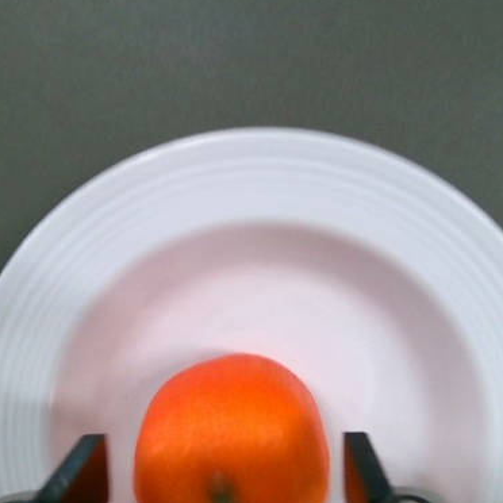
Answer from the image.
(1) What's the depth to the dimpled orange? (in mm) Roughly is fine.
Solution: 147mm
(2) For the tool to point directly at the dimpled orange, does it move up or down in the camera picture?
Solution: Up
